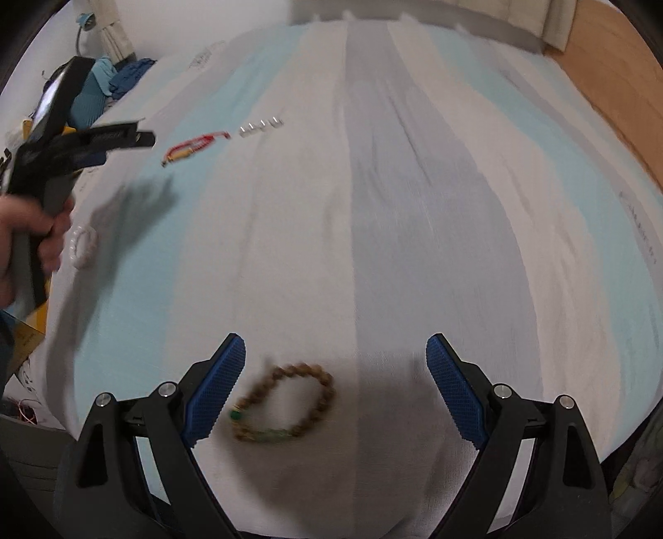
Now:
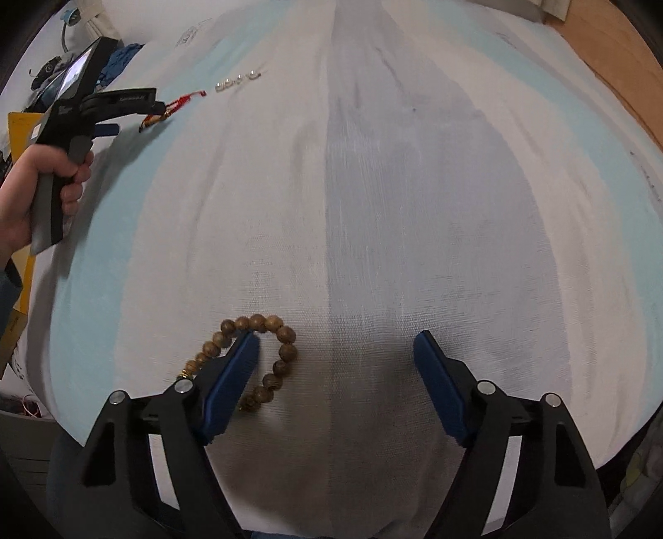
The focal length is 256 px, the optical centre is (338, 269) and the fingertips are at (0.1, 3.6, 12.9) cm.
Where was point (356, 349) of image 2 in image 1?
[379, 387]
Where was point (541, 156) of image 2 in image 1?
[533, 217]
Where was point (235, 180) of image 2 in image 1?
[272, 240]
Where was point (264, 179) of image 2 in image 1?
[299, 243]
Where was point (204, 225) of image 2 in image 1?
[247, 281]
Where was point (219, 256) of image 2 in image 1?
[264, 311]
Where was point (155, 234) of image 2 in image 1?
[198, 284]
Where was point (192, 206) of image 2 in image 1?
[233, 262]
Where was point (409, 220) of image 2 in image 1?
[420, 285]
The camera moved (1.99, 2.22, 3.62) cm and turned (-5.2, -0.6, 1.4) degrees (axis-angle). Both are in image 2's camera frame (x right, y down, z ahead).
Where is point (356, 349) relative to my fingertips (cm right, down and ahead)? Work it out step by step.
Match in image 1: (379, 387)
Lens distortion: too large to triangulate
Depth ≈ 11.4 cm
Right of the camera = (x − centre x) × depth ÷ focal length = (356 − 338) × 11.4 ÷ 256 = 0.8 cm
Down from the camera = (y − centre y) × depth ÷ focal length = (349 − 269) × 11.4 ÷ 256 = 3.6 cm
Offset = (right, down, depth) − fingertips = (0.8, 3.6, 11.4) − (0.1, 3.6, 12.9) = (0.7, 0.0, -1.5) cm
Between the fingers? yes
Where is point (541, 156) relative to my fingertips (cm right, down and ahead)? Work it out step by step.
Match in image 1: (533, 217)
Lens distortion: too large to triangulate
Depth ≈ 15.6 cm
Right of the camera ≈ 18.0 cm
Down from the camera ≈ -10.1 cm
Offset = (right, down, depth) − fingertips = (18.0, -10.1, 15.6) − (0.1, 3.6, 12.9) = (17.9, -13.7, 2.7) cm
Between the fingers? no
